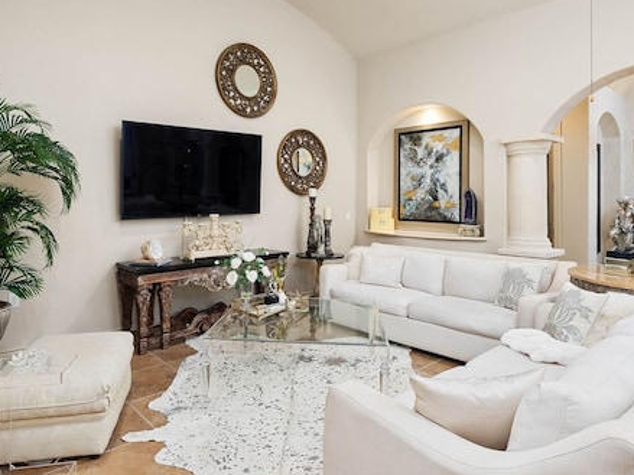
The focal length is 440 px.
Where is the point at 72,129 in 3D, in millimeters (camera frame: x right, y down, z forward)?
(-2092, -928, 3567)

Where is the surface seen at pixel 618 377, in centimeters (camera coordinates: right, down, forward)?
(84, 39, 129)

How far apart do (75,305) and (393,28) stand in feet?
14.8

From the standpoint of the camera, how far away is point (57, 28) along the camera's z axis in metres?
3.45

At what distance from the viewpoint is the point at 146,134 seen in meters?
3.88

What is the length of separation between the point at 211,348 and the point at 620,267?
10.5 ft

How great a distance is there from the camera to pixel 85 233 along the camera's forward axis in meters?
3.68

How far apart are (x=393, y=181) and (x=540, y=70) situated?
223 cm

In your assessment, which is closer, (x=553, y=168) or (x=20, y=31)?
(x=20, y=31)

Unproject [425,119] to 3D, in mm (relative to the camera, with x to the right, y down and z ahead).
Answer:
(1409, -1564, 5762)

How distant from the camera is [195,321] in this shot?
418cm

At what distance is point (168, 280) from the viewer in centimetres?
373

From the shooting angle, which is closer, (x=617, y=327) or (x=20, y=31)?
(x=617, y=327)

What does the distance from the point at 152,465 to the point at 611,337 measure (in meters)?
2.10

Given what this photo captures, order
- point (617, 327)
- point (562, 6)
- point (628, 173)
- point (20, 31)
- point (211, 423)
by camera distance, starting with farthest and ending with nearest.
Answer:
point (628, 173) → point (562, 6) → point (20, 31) → point (211, 423) → point (617, 327)

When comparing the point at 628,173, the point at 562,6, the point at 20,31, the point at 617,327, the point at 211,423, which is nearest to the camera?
the point at 617,327

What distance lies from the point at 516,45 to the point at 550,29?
32 cm

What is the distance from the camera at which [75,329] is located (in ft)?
12.0

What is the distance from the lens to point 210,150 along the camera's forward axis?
435cm

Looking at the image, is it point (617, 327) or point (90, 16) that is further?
point (90, 16)

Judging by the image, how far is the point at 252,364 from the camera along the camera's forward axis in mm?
3587

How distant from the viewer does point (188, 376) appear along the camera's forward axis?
3.23 metres

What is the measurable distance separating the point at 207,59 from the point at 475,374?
3.85 metres
